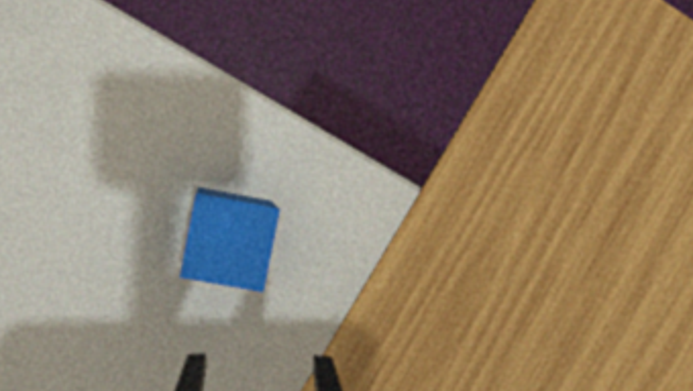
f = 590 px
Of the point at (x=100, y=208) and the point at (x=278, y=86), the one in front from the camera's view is the point at (x=100, y=208).
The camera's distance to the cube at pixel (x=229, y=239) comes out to 18.9 cm.
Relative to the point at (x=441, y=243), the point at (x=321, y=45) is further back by 69.2 cm.
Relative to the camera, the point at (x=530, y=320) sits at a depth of 24.5 cm.
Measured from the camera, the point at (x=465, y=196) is 23.5 cm away.
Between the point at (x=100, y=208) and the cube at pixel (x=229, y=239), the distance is 5.5 cm.
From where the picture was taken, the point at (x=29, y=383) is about 20.6 cm away.
